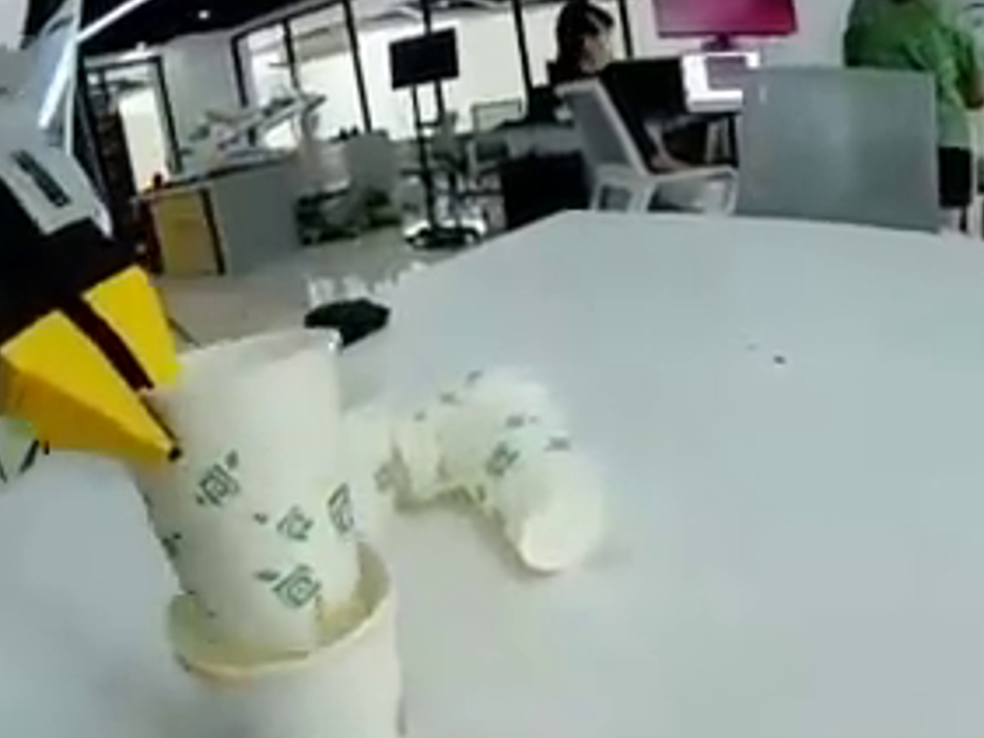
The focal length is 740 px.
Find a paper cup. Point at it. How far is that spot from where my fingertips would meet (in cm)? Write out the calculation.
Where the fingertips would meet: pixel (492, 732), depth ≈ 12.8 cm
Paper cup: pixel (253, 512), depth ≈ 18.5 cm
Forward = object depth - fingertip depth = 18.5 - 12.8 = 5.7 cm
Right of the fingertips ≈ -5.7 cm
Down from the fingertips ≈ -3.5 cm
Total distance = √(forward² + right² + down²) = √(5.7² + (-5.7)² + (-3.5)²) = 8.8 cm
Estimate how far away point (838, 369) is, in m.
0.514
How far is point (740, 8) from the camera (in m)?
2.381
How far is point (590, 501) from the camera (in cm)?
34.4
